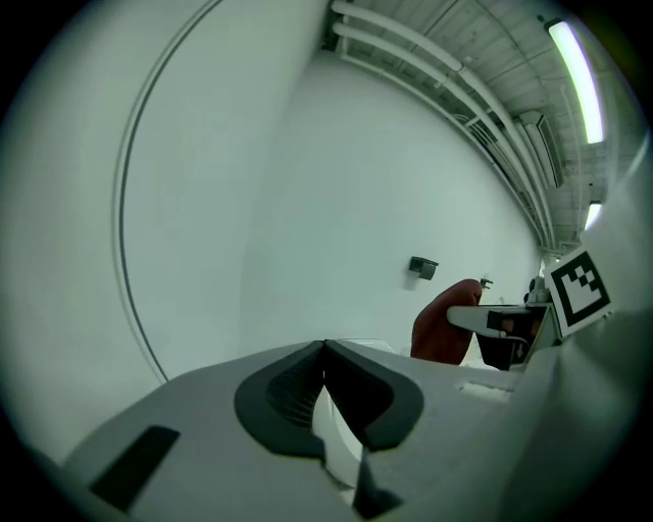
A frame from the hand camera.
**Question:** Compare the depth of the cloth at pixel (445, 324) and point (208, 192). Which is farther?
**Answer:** My answer is point (208, 192).

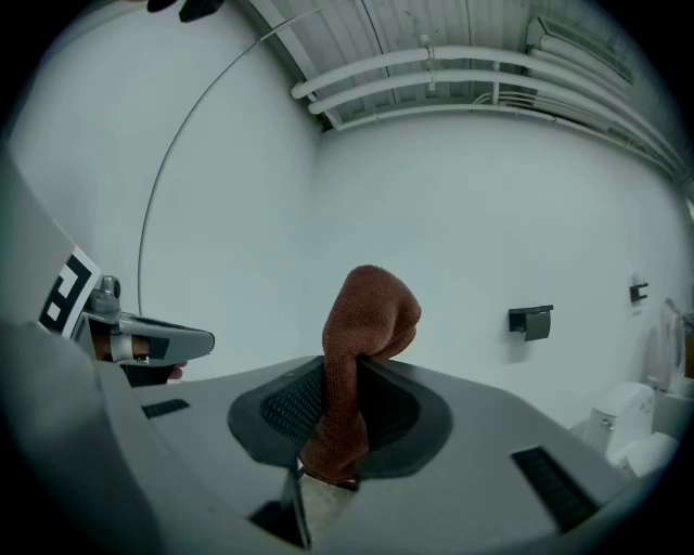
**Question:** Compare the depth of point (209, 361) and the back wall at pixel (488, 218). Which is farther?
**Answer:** My answer is the back wall at pixel (488, 218).

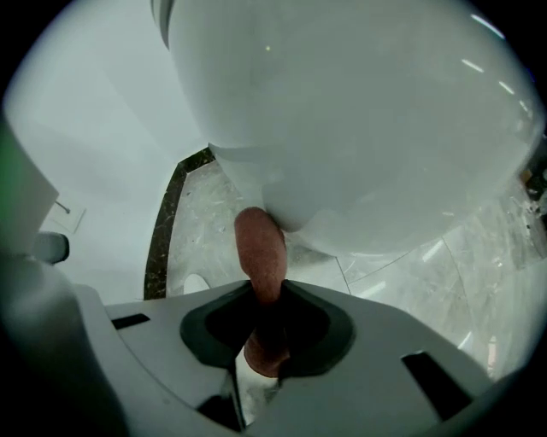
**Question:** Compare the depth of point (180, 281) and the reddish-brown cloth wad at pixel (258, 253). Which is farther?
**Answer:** My answer is point (180, 281).

